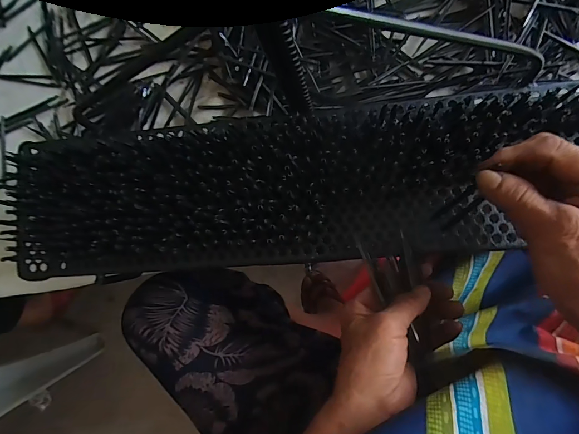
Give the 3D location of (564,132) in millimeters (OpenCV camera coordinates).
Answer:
(242, -75, 300)

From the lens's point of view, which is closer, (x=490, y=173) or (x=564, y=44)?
(x=490, y=173)

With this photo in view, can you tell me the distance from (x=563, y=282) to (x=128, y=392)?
4.324 ft

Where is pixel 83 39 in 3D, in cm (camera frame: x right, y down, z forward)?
(-26.4, -22.9, 47.4)

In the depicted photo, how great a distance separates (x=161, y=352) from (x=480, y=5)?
1.672 ft

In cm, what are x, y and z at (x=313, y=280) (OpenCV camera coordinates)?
(5.9, 14.7, 83.0)

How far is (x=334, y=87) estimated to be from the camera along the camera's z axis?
0.406m

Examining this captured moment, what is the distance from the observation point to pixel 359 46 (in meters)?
0.394

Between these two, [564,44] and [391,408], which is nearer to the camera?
[391,408]

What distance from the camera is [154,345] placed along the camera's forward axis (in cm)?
40.1

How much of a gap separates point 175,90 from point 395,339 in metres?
0.379

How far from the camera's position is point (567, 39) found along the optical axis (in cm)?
35.8

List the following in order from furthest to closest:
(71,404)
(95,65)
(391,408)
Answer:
(71,404), (95,65), (391,408)

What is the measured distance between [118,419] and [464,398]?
1.278m

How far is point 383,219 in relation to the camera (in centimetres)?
31.9

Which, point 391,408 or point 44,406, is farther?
point 44,406

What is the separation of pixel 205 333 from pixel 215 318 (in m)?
0.019

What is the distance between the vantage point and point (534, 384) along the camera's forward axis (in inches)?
9.25

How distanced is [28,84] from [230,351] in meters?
0.437

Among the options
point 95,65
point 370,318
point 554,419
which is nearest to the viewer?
point 554,419

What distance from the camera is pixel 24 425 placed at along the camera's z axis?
43.87 inches

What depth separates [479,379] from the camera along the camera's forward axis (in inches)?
9.19

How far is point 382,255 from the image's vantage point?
311mm
